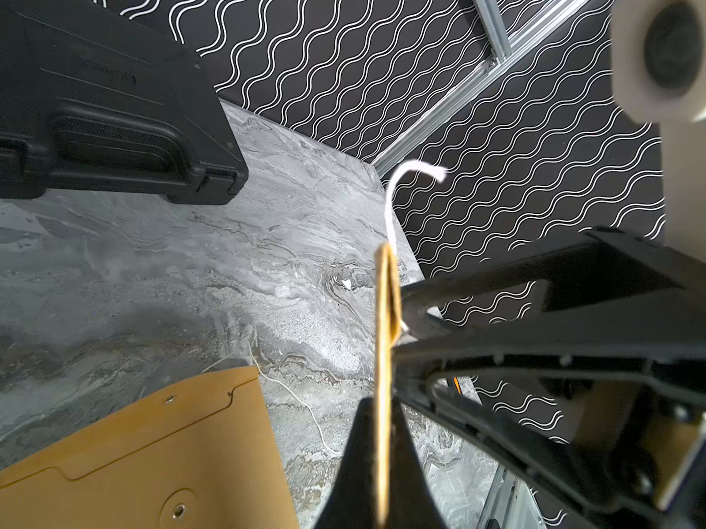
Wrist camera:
How far left or right of the fingertips is the black plastic tool case at 94,109?

22.6 centimetres left

Camera frame question: should the TCP go up or down to point at the black plastic tool case at 94,109?

Up

